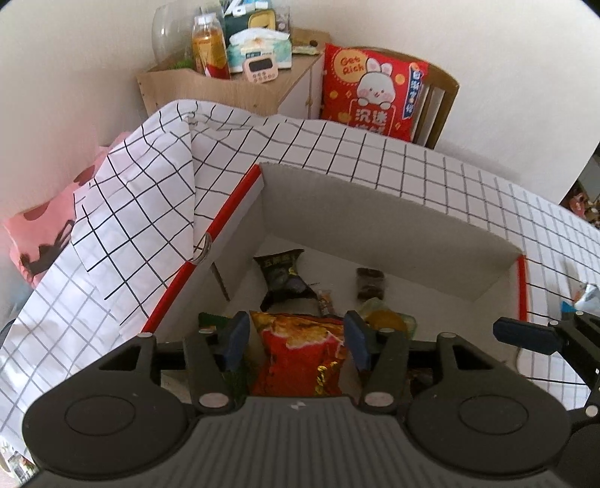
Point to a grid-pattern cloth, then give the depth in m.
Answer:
[150, 203], 0.343 m

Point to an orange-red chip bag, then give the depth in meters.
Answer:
(300, 353), 0.199 meters

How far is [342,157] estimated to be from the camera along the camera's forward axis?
424 mm

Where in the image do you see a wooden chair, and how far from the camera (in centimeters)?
(446, 101), 76.8 centimeters

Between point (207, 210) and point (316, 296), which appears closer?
point (316, 296)

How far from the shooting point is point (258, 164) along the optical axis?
0.842ft

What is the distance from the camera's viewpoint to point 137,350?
0.082 meters

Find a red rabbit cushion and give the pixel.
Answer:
[371, 94]

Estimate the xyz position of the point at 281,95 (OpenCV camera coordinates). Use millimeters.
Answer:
(-34, -316, 509)

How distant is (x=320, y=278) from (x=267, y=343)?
115mm

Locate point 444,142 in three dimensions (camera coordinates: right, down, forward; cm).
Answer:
(59.5, -44.1, 97.5)

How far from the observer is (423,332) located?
267mm

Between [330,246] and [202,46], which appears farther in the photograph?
[202,46]

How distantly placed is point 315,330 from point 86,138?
0.555 m

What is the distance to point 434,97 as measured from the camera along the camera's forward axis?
0.789m

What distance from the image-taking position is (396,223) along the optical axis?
0.251 meters

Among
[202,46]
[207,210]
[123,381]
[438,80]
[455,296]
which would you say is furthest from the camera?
[438,80]

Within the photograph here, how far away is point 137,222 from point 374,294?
1.001ft

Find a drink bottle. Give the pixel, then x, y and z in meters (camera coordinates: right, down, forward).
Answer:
(210,49), at (-0.168, -0.387, 0.419)

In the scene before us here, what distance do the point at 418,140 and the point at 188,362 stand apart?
109.1 cm

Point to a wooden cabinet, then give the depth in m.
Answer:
(240, 90), 0.461 m

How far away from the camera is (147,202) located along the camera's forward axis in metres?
0.341

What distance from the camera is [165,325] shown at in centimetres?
17.8
